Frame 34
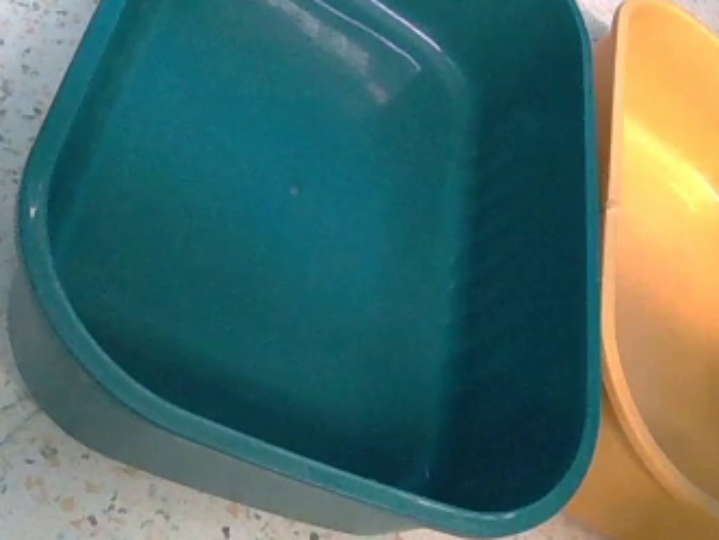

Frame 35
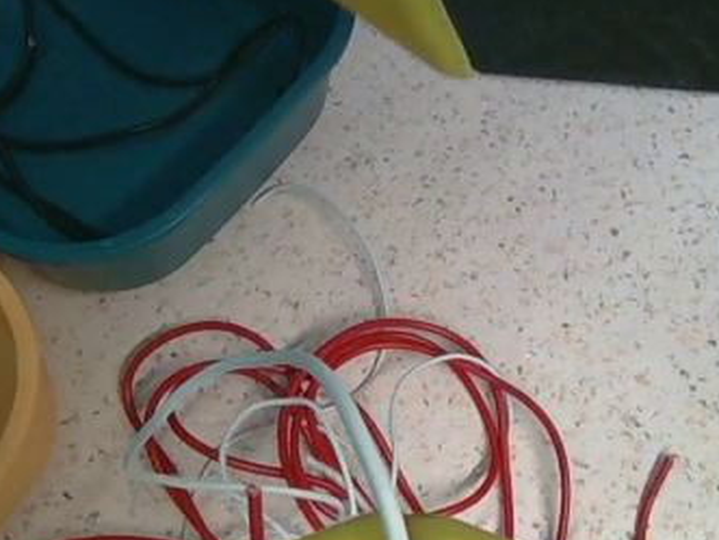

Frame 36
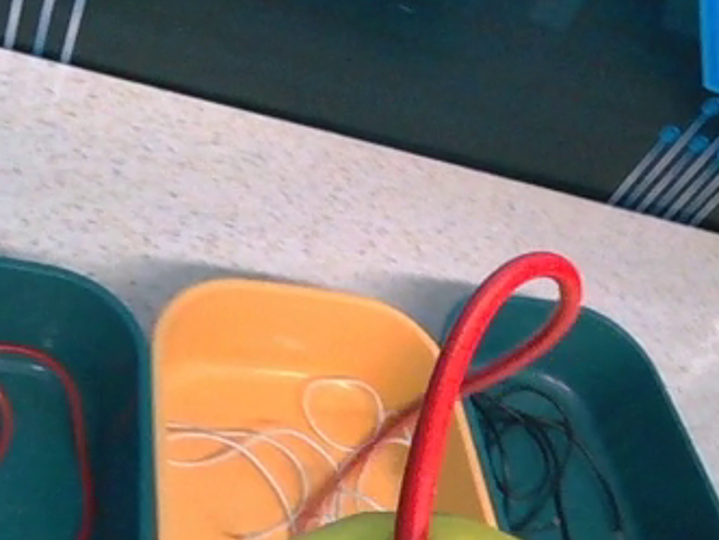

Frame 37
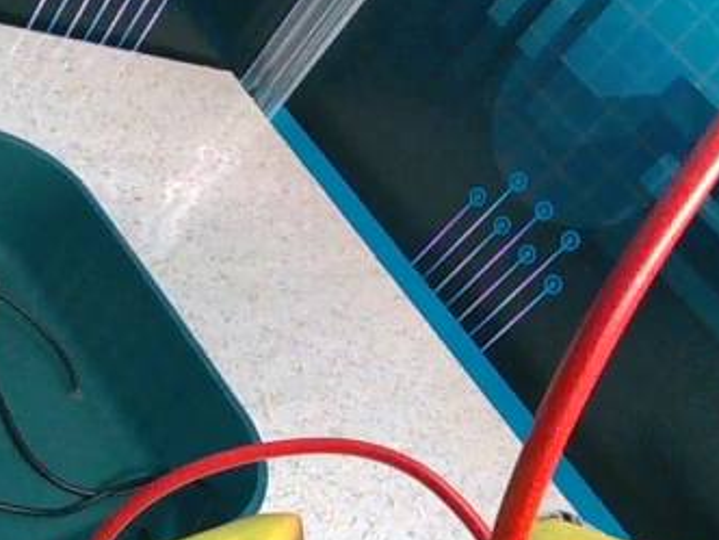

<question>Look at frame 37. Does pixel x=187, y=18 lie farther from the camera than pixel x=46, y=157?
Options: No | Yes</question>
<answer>Yes</answer>
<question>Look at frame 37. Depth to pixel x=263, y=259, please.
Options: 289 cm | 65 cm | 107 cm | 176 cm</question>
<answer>65 cm</answer>
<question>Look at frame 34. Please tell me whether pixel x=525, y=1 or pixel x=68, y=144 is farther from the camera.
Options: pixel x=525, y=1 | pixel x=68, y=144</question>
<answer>pixel x=525, y=1</answer>
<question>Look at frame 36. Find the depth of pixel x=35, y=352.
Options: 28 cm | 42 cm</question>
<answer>42 cm</answer>
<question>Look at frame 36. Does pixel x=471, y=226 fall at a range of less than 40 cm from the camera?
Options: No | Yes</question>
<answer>No</answer>
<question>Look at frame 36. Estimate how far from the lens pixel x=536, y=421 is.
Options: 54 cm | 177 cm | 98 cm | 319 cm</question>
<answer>54 cm</answer>
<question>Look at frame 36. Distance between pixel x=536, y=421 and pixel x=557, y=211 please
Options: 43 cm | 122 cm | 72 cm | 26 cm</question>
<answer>26 cm</answer>
